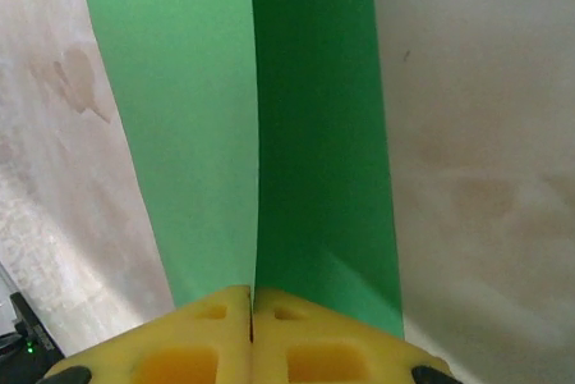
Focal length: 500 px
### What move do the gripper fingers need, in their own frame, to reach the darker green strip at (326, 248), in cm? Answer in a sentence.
1.6 centimetres to the right, 0.4 centimetres up and 1.3 centimetres forward to get there.

